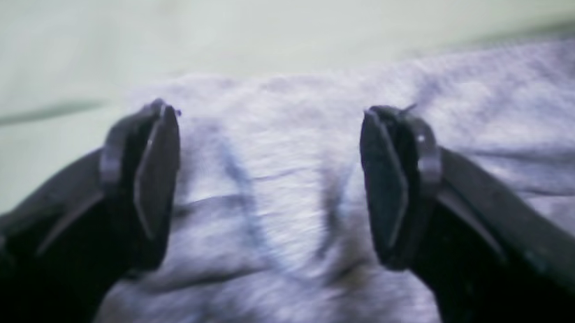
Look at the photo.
**Question:** Looking at this photo, is the spot at pixel (394, 229) or the spot at pixel (125, 309) farther from where the picture was taken? Answer in a sentence.
**Answer:** That would be the spot at pixel (125, 309).

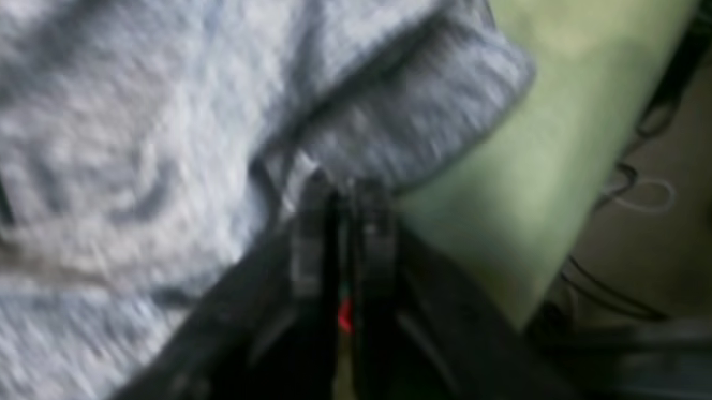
**Question:** Looking at this photo, is the spot at pixel (3, 386) or the spot at pixel (18, 74) farther from where the picture was taken? Answer in a sentence.
**Answer:** That would be the spot at pixel (18, 74).

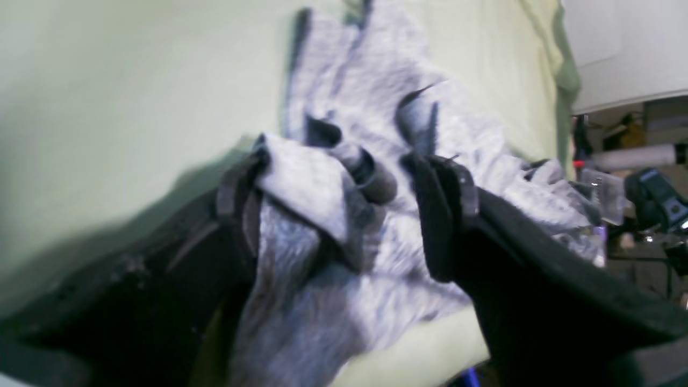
**Question:** Looking at this photo, is the spot at pixel (175, 236) or the spot at pixel (288, 119) farther from where the picture was taken? Answer in a sentence.
**Answer:** That would be the spot at pixel (288, 119).

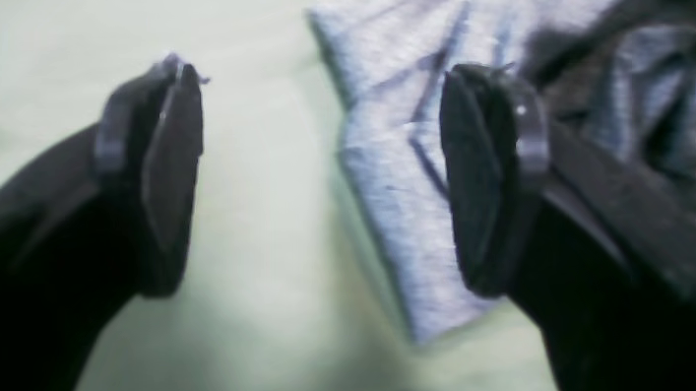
**Question:** Looking at this photo, is the spot at pixel (546, 291) or the spot at pixel (680, 169) farther from where the picture was taken? Answer in a sentence.
**Answer:** That would be the spot at pixel (680, 169).

